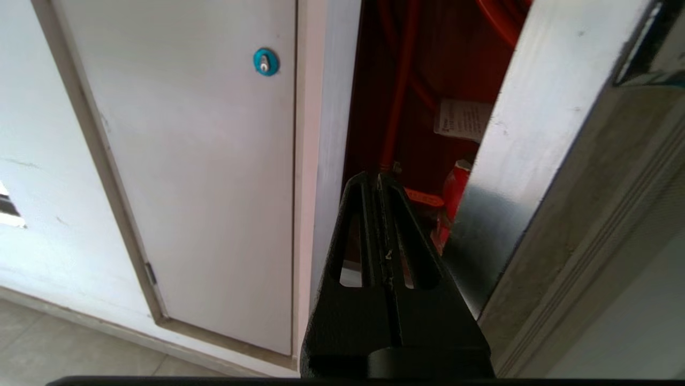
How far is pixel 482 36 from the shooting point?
0.49 meters

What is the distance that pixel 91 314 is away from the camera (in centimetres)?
139.5

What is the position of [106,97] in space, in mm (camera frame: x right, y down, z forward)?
(-547, -220, 787)

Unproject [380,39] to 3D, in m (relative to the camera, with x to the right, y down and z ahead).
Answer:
(0.049, -0.213, 0.478)

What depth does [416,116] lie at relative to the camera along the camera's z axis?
57.0 cm

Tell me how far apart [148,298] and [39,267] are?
1.531 feet

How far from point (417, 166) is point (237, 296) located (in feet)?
2.50

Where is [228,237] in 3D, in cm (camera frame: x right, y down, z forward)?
(-31.8, 11.9, 94.7)

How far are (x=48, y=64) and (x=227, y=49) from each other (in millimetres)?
430

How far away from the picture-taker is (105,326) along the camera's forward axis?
1.38m

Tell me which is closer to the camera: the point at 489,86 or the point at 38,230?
the point at 489,86

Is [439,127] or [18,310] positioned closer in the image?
[439,127]

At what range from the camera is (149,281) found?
3.871 feet

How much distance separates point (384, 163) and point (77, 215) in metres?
0.99

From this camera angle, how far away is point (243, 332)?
1.21m

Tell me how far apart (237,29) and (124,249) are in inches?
31.64

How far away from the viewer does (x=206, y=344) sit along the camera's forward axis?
1258mm

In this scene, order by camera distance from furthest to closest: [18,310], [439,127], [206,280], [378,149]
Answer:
[18,310], [206,280], [378,149], [439,127]

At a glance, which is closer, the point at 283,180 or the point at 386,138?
the point at 386,138

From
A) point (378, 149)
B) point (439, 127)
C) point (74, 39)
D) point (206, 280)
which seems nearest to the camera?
point (439, 127)

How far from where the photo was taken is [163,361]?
1350mm

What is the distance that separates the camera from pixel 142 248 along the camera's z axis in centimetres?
108.8

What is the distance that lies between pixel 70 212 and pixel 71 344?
70.3 centimetres
